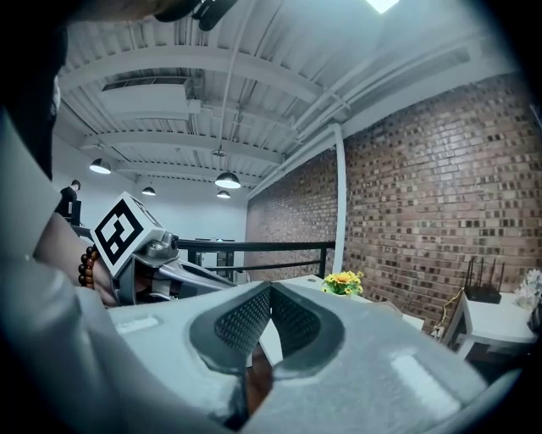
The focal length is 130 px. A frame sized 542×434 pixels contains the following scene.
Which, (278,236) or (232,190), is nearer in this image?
(278,236)

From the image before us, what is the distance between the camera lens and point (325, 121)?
154.6 centimetres

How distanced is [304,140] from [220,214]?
13.814 feet

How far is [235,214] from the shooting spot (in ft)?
17.255

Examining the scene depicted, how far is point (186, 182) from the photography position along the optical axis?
4491 millimetres

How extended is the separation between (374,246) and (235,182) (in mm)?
2287

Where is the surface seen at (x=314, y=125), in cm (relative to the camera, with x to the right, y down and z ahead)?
(56.9, -127.9, 148.5)

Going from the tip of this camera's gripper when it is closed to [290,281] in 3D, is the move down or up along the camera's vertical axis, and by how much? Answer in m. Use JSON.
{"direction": "down", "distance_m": 0.379}

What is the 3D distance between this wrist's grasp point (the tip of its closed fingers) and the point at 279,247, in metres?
1.122

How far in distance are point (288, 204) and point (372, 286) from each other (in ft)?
6.704

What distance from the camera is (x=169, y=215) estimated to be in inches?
167.16

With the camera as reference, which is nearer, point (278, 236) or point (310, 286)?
point (310, 286)

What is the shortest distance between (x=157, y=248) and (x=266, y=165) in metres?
3.938

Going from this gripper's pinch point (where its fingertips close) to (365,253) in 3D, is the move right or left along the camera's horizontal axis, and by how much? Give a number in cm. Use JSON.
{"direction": "right", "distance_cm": 96.7}

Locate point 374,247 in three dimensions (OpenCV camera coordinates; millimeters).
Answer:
(1005, 291, 1058)

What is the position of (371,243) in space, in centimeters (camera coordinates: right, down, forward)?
(99.1, 25.5, 109.8)

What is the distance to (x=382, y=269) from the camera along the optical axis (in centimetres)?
94.9

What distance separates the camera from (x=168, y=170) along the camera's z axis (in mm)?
3315

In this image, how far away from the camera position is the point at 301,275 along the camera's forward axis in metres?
2.037

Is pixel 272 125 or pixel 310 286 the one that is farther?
pixel 272 125

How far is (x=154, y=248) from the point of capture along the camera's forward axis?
0.111m

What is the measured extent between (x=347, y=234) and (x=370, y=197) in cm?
48.4

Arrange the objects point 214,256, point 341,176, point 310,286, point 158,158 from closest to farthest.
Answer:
point 310,286
point 341,176
point 158,158
point 214,256

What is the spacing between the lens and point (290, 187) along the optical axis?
2.634 m

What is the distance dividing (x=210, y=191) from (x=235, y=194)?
106.3cm

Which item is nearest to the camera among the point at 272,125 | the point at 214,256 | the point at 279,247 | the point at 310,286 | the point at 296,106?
the point at 310,286

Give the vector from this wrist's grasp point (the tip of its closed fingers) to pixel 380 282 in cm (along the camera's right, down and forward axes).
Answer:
(103.5, 56.1, 82.9)
